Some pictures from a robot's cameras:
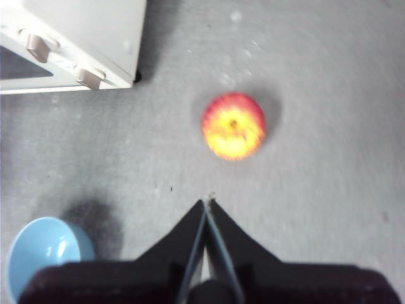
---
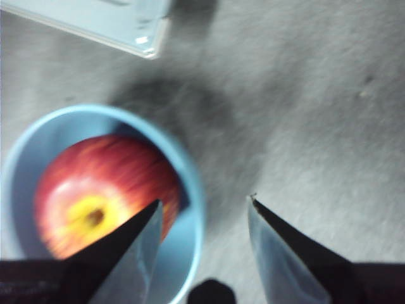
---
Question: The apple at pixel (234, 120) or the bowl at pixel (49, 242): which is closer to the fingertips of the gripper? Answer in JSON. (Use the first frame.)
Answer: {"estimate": "apple"}

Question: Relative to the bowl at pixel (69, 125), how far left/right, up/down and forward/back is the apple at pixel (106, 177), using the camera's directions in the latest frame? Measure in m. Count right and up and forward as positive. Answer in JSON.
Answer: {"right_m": 0.027, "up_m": -0.027, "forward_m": -0.022}

